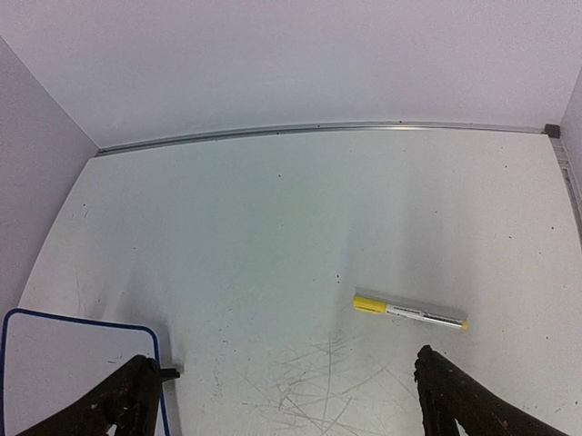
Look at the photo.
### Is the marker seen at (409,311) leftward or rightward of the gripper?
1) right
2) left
1)

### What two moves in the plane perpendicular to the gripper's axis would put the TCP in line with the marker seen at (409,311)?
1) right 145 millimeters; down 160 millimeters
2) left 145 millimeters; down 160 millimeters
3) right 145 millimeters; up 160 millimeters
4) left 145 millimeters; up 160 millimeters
1)

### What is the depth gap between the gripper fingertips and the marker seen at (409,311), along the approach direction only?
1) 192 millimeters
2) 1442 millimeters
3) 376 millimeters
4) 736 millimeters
1)

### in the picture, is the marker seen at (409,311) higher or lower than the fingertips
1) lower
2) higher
2)

